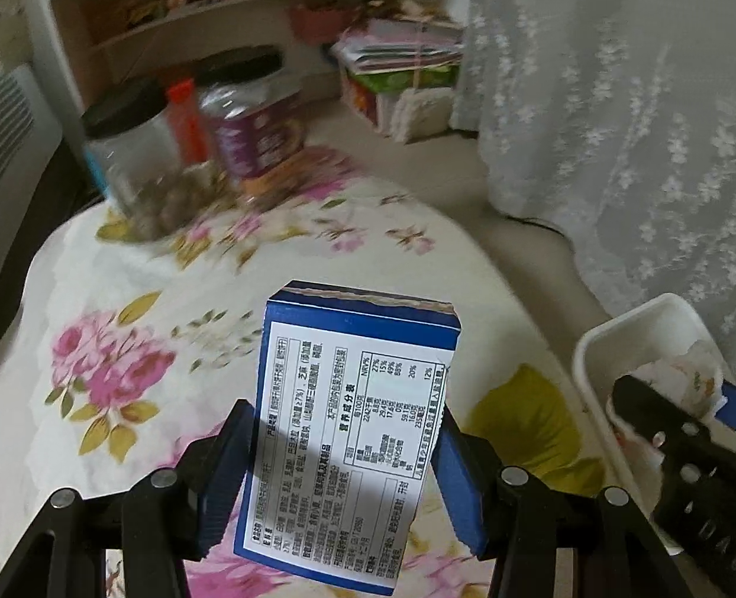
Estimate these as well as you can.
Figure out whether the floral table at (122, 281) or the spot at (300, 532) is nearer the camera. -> spot at (300, 532)
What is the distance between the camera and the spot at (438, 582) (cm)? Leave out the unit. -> 17.3
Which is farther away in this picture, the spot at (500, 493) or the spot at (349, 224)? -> spot at (349, 224)
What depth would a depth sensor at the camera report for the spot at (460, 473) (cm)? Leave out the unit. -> 8.0
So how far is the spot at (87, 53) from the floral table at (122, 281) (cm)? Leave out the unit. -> 78.0
